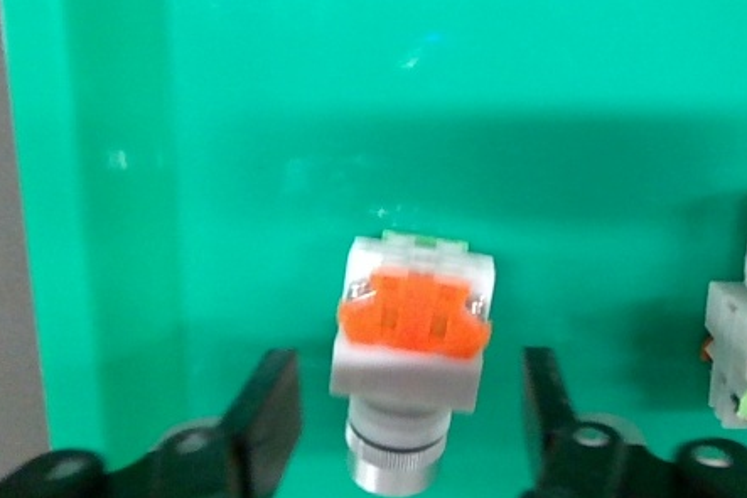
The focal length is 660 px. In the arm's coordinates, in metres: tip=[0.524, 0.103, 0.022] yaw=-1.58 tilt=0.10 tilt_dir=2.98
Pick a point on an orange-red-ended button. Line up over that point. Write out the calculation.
Orange-red-ended button: at (410, 311)
Going straight down, the gripper lands at: (410, 409)
Error right in the image: about 0.001 m
Error up in the image: about 0.028 m
Image right, in the arm's axes = (cos(yaw), sin(yaw)) = (cos(-1.58), sin(-1.58)) = (-0.009, -1.000)
Image up, in the arm's axes = (-sin(yaw), cos(yaw)) = (1.000, -0.009)
Move = error right * image right + error up * image up = 0.001 * (-0.009, -1.000) + 0.028 * (1.000, -0.009) = (0.028, -0.001) m
Target = tip + move = (0.524, 0.103) + (0.028, -0.001) = (0.552, 0.102) m
Distance to move = sqrt(0.028^2 + (-0.001)^2) = 0.028 m
Lined up before moving (within 0.02 m)? 0.028 >= 0.02, so no
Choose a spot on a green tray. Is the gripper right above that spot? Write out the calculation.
Green tray: at (535, 7)
Going straight down, the gripper lands at: (410, 409)
Error right in the image: about 0.033 m
Error up in the image: about 0.099 m
Image right, in the arm's axes = (cos(yaw), sin(yaw)) = (cos(-1.58), sin(-1.58)) = (-0.009, -1.000)
Image up, in the arm's axes = (-sin(yaw), cos(yaw)) = (1.000, -0.009)
Move = error right * image right + error up * image up = 0.033 * (-0.009, -1.000) + 0.099 * (1.000, -0.009) = (0.099, -0.034) m
Target = tip + move = (0.524, 0.103) + (0.099, -0.034) = (0.623, 0.069) m
Distance to move = sqrt(0.099^2 + (-0.034)^2) = 0.105 m
Lined up (within 0.02 m)? 0.105 >= 0.02, so no
